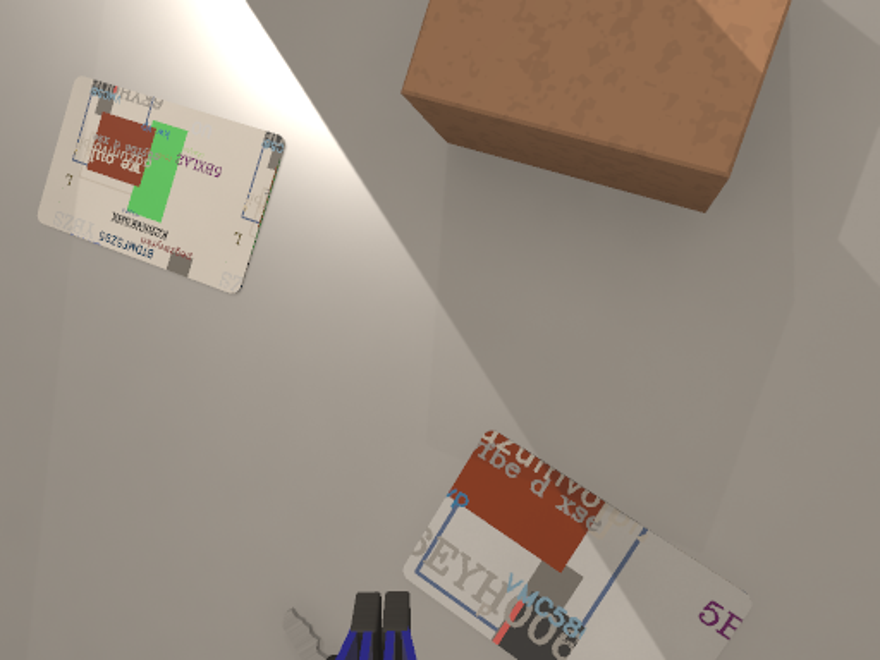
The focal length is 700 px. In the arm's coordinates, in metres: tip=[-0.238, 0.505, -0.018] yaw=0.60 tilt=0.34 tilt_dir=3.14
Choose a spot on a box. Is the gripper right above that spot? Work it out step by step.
Box: pixel (598, 86)
Spot straight below the gripper: (440, 555)
Gap right in the image ≈ 0.050 m
Gap up in the image ≈ 0.121 m
Image right, in the arm's axes = (cos(yaw), sin(yaw)) = (cos(0.60), sin(0.60)) = (0.825, 0.565)
Image up, in the arm's axes = (-sin(yaw), cos(yaw)) = (-0.565, 0.825)
Move = gap right × image right + gap up × image up = 0.050 × (0.825, 0.565) + 0.121 × (-0.565, 0.825) = (-0.027, 0.128) m
Target = tip + move = (-0.238, 0.505) + (-0.027, 0.128) = (-0.265, 0.633) m
Length of the move = √((-0.027)² + 0.128²) = 0.131 m
Lined up (within 0.02 m)? 0.131 ≥ 0.02, so no
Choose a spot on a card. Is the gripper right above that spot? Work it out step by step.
Card: pixel (566, 569)
Spot straight below the gripper: (440, 555)
Gap right in the image ≈ 0.037 m
Gap up in the image ≈ -0.002 m
Image right, in the arm's axes = (cos(yaw), sin(yaw)) = (cos(0.60), sin(0.60)) = (0.825, 0.565)
Image up, in the arm's axes = (-sin(yaw), cos(yaw)) = (-0.565, 0.825)
Move = gap right × image right + gap up × image up = 0.037 × (0.825, 0.565) + (-0.002) × (-0.565, 0.825) = (0.032, 0.019) m
Target = tip + move = (-0.238, 0.505) + (0.032, 0.019) = (-0.206, 0.524) m
Length of the move = √(0.032² + 0.019²) = 0.037 m
Lined up (within 0.02 m)? 0.037 ≥ 0.02, so no
